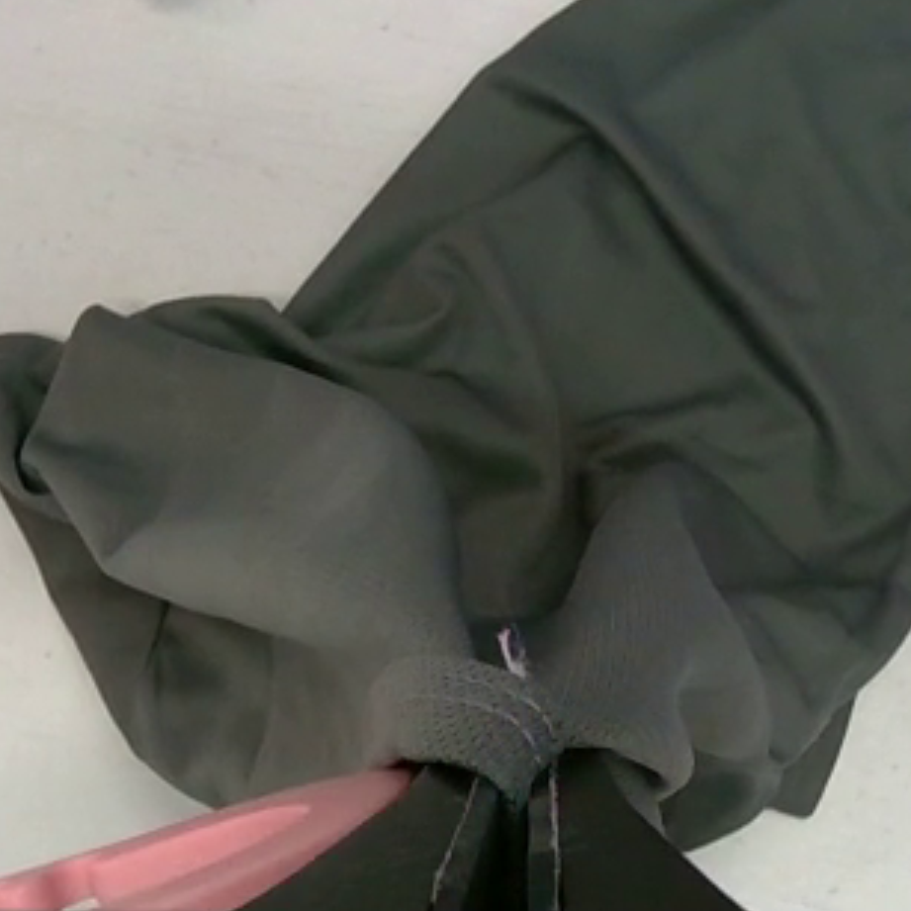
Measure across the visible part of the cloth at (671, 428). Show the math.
Physical size ≈ 26.0 cm
Edge pixels: (469, 88), (845, 720)
Apparent size = √((845 - 469)² + (720 - 88)²) = 735 px
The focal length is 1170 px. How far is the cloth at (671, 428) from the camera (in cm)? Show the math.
Depth = focal length · physical size / apparent size = 1170 · 26.0 / 735 = 41.4 cm
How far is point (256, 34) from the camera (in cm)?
41.9
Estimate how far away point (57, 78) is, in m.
0.415
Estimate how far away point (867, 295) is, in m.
0.420
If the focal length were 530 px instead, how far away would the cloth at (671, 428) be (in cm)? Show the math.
Depth = focal length · physical size / apparent size = 530 · 26.0 / 735 = 18.7 cm
